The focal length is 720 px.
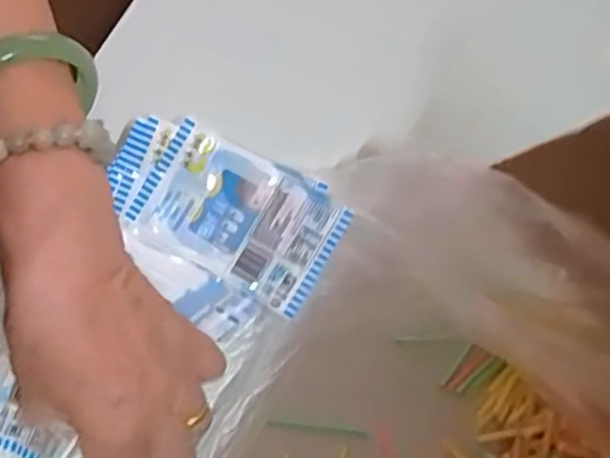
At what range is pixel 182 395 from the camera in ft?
1.099

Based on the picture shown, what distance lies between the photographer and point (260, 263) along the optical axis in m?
0.387

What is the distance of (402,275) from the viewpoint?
389 mm

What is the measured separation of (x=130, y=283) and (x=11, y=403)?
0.111 m

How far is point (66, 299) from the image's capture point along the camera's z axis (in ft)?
0.933

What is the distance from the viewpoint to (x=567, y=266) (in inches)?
13.95

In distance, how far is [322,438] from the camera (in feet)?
1.312

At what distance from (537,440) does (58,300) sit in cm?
26.1

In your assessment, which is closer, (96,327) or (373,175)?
(96,327)

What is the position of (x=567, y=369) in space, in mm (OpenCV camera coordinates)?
(108, 61, 343)

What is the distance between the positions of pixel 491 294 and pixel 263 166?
0.128 metres

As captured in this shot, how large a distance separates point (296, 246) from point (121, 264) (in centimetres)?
10.8

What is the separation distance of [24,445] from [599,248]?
0.947 feet

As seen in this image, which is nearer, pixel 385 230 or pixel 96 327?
pixel 96 327

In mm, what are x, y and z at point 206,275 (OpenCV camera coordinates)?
(-54, 25, 382)

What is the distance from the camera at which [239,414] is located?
37.6 cm

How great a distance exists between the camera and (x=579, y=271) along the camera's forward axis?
0.352 meters

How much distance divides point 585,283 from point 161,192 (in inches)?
8.02

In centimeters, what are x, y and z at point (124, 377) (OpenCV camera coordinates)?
(-7.8, 6.4, 30.0)

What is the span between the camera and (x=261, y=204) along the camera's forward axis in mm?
392

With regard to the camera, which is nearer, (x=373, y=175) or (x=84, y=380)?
(x=84, y=380)
